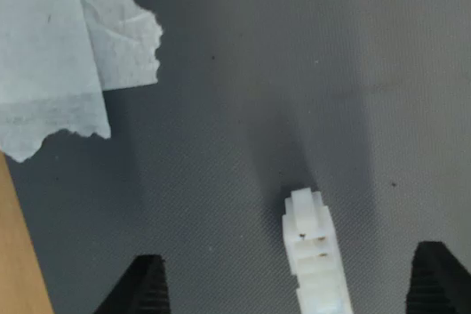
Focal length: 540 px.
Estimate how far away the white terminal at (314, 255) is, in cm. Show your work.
Actual span ~ 1.2 cm
Opposite edges: (288, 262), (340, 250)
Span in the image = sqrt((340 - 288)**2 + (262 - 250)**2) = 53 px
Distance from the camera = focal length * actual span / span in the image = 540 * 1.2 / 53 = 12.2 cm
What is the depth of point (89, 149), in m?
0.141
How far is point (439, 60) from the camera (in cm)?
13.4
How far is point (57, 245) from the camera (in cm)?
15.0
